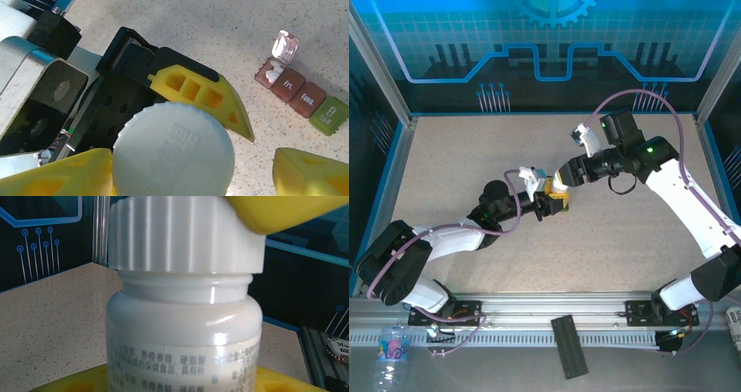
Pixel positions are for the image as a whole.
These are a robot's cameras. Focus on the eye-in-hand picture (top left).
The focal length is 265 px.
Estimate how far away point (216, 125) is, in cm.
9.0
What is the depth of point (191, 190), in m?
0.083
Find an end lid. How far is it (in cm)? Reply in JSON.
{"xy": [285, 43], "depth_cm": 32.3}
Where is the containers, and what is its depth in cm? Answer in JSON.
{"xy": [302, 94], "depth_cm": 31.7}
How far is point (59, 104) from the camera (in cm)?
11.7
